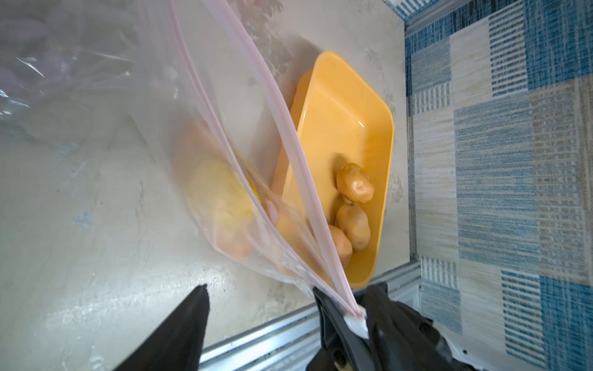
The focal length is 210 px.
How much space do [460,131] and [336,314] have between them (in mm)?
684

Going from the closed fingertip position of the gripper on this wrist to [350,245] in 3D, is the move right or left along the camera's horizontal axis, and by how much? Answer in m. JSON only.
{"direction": "right", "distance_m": 0.113}

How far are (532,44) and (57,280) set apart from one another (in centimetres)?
94.3

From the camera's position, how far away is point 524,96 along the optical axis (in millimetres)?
492

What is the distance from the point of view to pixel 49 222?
208 millimetres

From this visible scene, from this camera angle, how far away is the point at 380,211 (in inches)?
16.32

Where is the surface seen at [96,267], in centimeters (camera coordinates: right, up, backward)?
(-20.9, -9.0, -22.7)

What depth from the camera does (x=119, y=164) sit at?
24.2cm

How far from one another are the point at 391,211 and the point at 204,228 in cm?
50.6

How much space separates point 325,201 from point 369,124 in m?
0.209

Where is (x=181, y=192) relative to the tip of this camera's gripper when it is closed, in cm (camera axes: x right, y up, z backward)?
(-14.1, 3.5, -18.3)

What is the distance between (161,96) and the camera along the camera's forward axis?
270mm

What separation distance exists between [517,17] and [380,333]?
2.639ft

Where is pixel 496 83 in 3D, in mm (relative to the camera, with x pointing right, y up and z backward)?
(543, 233, -534)

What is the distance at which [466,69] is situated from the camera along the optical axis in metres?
0.590

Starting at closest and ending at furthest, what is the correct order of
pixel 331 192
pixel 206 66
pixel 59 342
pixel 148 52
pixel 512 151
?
pixel 59 342
pixel 148 52
pixel 206 66
pixel 331 192
pixel 512 151

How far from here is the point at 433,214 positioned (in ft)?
2.075

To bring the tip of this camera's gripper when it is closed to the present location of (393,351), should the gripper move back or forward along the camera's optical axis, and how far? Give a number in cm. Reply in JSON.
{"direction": "back", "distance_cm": 2.3}

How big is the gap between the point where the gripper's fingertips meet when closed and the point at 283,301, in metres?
0.309

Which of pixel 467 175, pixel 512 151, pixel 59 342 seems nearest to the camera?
pixel 59 342

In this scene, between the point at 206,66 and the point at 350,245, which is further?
the point at 350,245

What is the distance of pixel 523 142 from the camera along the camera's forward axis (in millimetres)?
487

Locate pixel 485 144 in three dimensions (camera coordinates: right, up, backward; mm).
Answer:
(525, 88, -545)

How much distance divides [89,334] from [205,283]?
4.76 inches

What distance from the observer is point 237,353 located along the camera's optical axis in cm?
30.9

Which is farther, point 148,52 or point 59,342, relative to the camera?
point 148,52

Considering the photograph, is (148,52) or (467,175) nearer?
(148,52)
